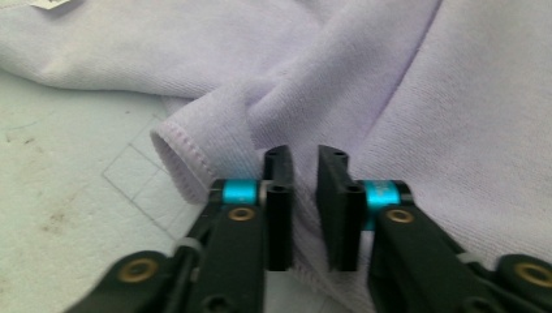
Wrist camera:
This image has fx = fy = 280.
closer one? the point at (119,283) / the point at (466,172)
point at (119,283)

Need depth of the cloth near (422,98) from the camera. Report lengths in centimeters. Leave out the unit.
11.7

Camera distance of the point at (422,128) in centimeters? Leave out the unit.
11.0

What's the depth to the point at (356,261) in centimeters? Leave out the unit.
8.0

